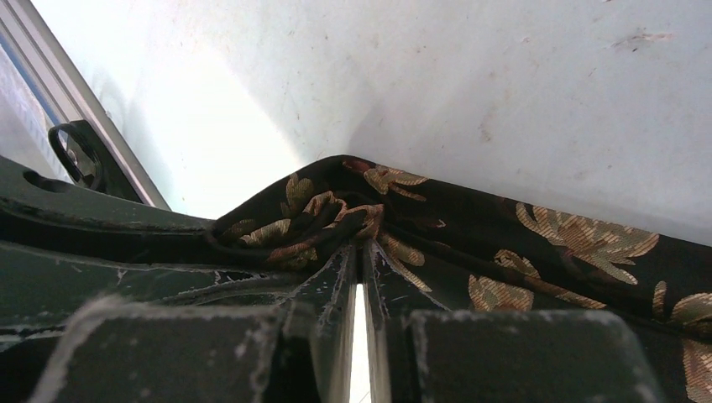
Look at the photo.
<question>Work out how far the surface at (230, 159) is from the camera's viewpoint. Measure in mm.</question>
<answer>Depth: 199 mm.</answer>
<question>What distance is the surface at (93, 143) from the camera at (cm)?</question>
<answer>That's 26.7 cm.</answer>
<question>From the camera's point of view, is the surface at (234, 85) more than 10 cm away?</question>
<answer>Yes</answer>
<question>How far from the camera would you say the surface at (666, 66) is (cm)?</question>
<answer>Estimated at 8.9 cm.</answer>
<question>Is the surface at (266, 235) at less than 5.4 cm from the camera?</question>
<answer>No</answer>
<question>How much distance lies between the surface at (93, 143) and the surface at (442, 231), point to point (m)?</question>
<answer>roughly 0.270 m</answer>
